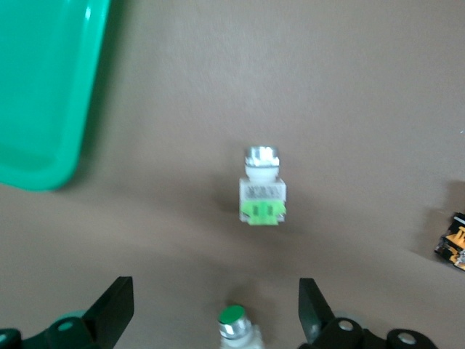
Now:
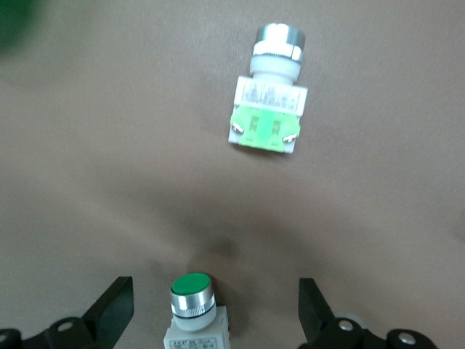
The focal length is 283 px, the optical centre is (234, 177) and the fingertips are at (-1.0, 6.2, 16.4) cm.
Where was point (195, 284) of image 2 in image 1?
[234, 315]
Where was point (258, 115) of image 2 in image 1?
[257, 205]
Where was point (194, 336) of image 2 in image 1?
out of view
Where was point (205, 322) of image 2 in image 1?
[247, 339]
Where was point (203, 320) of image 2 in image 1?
[245, 338]
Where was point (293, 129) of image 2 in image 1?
[281, 209]
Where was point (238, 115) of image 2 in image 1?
[245, 207]
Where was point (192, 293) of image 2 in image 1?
[233, 321]
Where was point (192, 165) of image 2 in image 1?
[218, 236]
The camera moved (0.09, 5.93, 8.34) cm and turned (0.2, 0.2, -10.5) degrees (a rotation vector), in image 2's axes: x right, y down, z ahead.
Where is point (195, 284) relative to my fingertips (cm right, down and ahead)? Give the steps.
Match in image 1: (234, 315)
Lens distortion: small
Without the rotation = (234, 315) rotated by (-0.2, -0.2, 10.5) degrees = (208, 314)
Parallax in y = 314 − 284 = 30 px
Pixels from centre = 314 − 177 = 137 px
Depth = (focal length × move down − pixels from centre × move ahead) ÷ parallax = (283 × 5.93 − 137 × 8.34) ÷ 30 = (1678.19 − 1142.58) ÷ 30 = 535.61 ÷ 30 = 17.9 cm
Right of the camera = (x − centre x) × depth ÷ focal length = (195 − 234) × 17.9 ÷ 283 = -2.5 cm
Down from the camera = (y − centre y) × depth ÷ focal length = (284 − 177) × 17.9 ÷ 283 = 6.8 cm
Offset = (right, down, depth) − fingertips = (-2.5, 6.8, 17.9) − (-1.0, 6.2, 16.4) = (-1.5, 0.6, 1.5) cm
Is that point where the fingertips would close? no
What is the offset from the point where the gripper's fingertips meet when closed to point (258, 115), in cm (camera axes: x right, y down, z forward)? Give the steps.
Match in image 1: (257, 205)
Lens distortion: small
Without the rotation = (257, 205) rotated by (-0.2, -0.2, 10.5) degrees = (250, 210)
Parallax in y = 210 − 115 = 95 px
Pixels from centre = 210 − 177 = 33 px
Depth = (focal length × move down − pixels from centre × move ahead) ÷ parallax = (283 × 5.93 − 33 × 8.34) ÷ 95 = (1678.19 − 275.22) ÷ 95 = 1402.97 ÷ 95 = 14.8 cm
Right of the camera = (x − centre x) × depth ÷ focal length = (258 − 234) × 14.8 ÷ 283 = 1.3 cm
Down from the camera = (y − centre y) × depth ÷ focal length = (115 − 177) × 14.8 ÷ 283 = -3.2 cm
Offset = (right, down, depth) − fingertips = (1.3, -3.2, 14.8) − (-1.0, 6.2, 16.4) = (2.3, -9.4, -1.6) cm
Is that point where the fingertips would close? no
